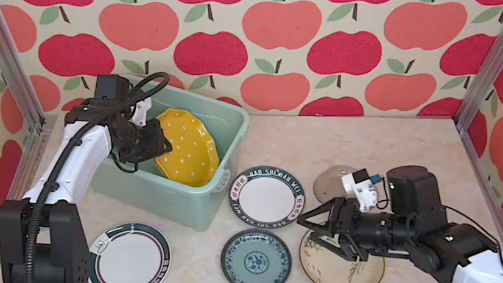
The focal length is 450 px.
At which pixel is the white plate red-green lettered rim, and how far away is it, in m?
(261, 197), 1.074 m
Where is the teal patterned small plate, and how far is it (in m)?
(256, 261), 0.960 m
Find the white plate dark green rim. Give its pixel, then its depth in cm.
(136, 259), 95.4 cm
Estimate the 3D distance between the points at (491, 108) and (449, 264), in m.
0.763
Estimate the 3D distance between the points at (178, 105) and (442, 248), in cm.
66.8
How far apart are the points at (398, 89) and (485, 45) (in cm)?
22.0
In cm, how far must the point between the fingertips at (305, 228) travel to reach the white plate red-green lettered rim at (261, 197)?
30.5
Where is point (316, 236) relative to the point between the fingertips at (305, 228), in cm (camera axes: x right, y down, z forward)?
2.2, 1.6, 1.1
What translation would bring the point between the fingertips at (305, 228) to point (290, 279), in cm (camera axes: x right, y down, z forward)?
-0.4, 13.0, 15.5
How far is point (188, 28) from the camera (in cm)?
106.9
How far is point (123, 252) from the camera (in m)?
0.969
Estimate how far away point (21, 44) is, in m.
1.087
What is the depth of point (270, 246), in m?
0.983
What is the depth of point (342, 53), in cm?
112.2
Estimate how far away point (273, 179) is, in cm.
110.3
